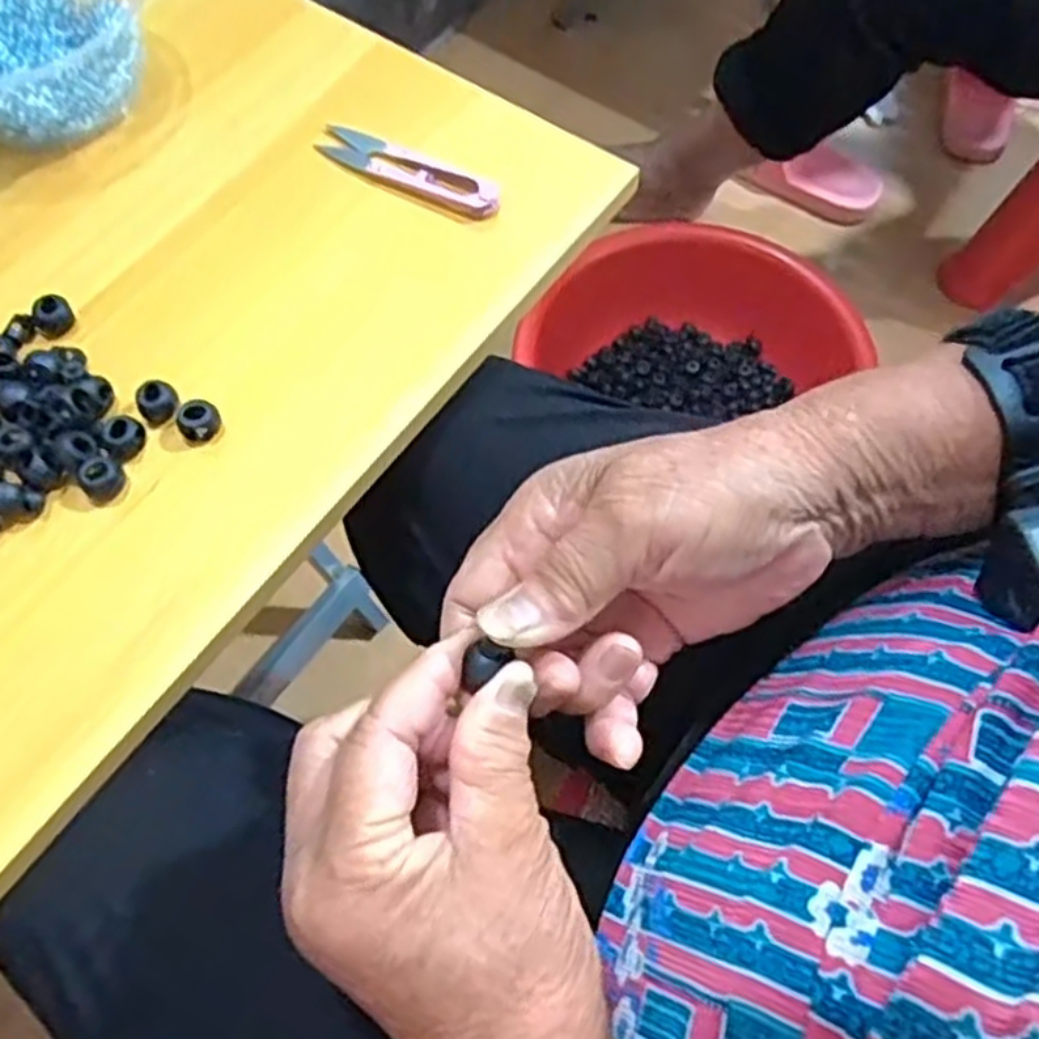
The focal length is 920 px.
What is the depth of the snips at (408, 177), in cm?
46.0
